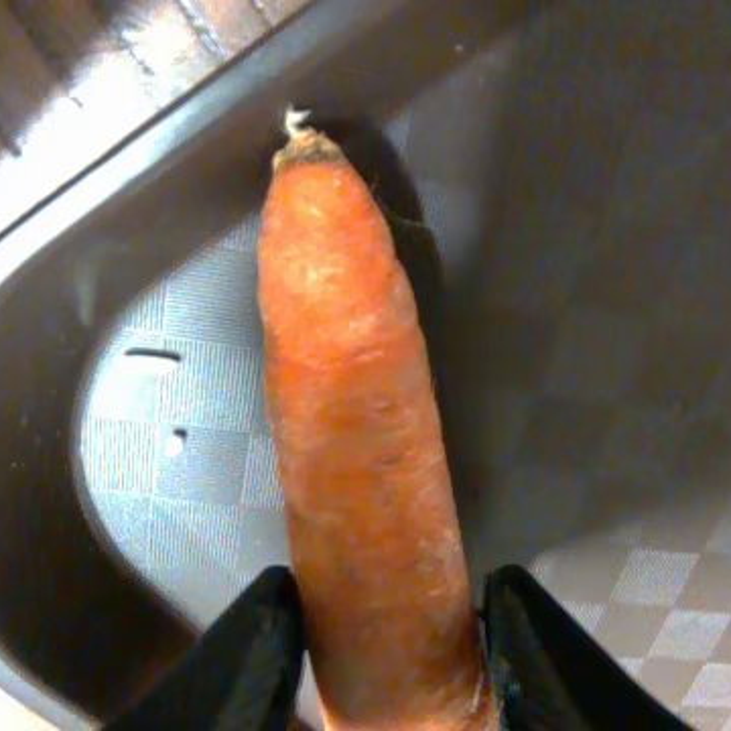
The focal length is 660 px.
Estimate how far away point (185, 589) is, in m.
0.103
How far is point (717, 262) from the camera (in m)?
0.087
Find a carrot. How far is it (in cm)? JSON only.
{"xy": [378, 567], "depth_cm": 7.8}
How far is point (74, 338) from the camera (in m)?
0.082
